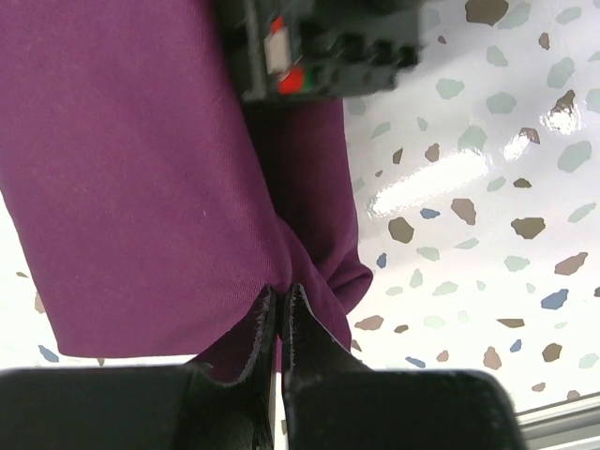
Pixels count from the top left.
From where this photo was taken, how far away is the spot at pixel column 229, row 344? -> 8.7cm
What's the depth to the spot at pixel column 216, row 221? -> 15.7cm
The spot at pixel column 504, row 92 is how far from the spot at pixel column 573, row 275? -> 12.6cm
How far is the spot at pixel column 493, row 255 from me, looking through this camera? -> 23.5cm
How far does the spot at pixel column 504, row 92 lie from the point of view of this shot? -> 20.2cm
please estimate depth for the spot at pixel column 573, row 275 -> 23.3cm
